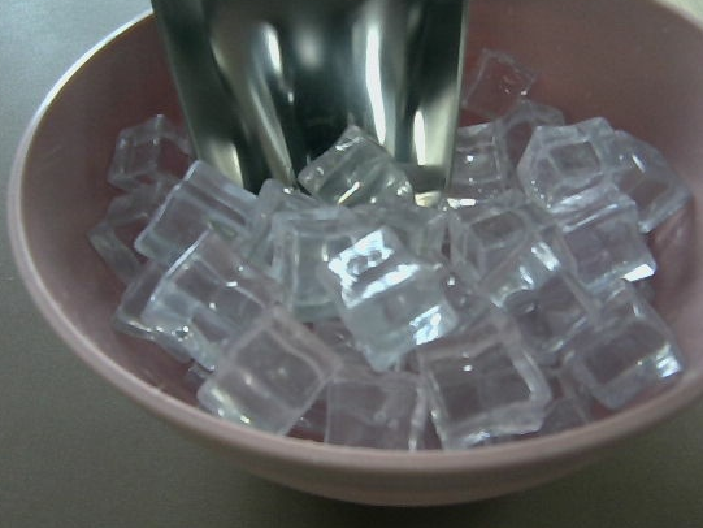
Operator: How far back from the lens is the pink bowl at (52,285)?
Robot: About 13.7 centimeters.
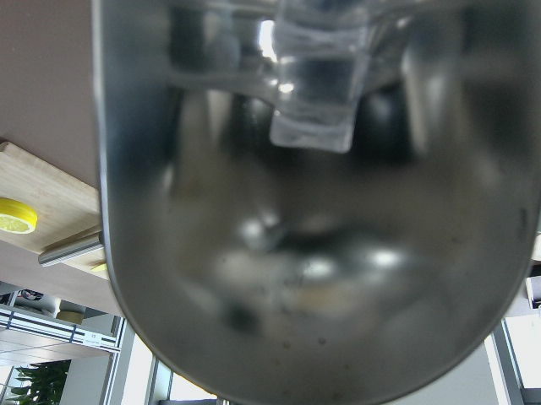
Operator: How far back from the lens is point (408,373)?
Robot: About 21.2 centimeters.
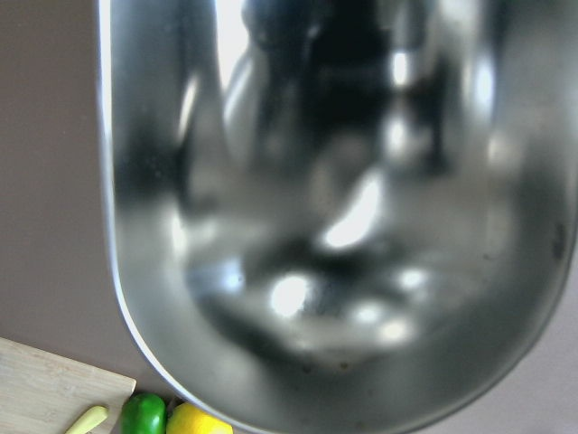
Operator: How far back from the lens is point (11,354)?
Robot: About 43.5 centimeters.
